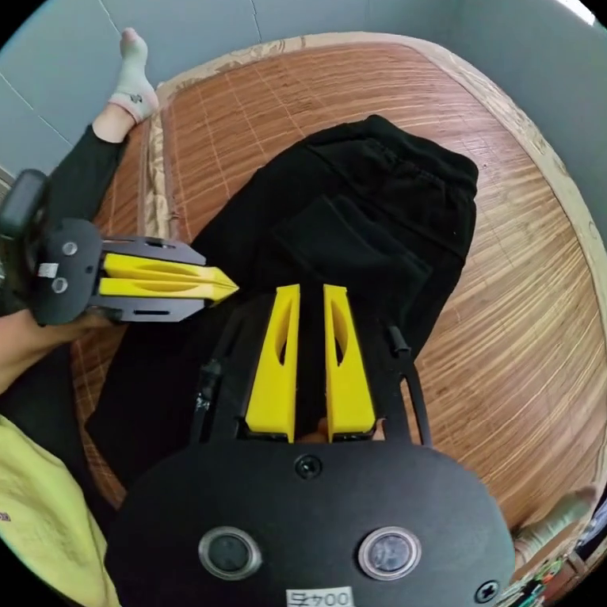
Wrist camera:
How do point (x=395, y=154) and point (x=129, y=192) compare, which is closer to the camera?
Answer: point (x=395, y=154)
Give the 3D distance separating point (x=258, y=485) and point (x=419, y=314). (in cm) A rough figure will do.
Answer: 17 cm
10 cm: is point (x=398, y=321) farther than that from the camera?
Answer: yes
Between point (x=258, y=485) and point (x=419, y=314), which is at greater depth?
Answer: point (x=419, y=314)
How far back from the lens is point (x=435, y=373) (cm)? A rough figure will do.
Answer: 18 cm
Give me the range from the camera to point (x=187, y=373). (in cm) A rough figure will do.
Answer: 18 cm
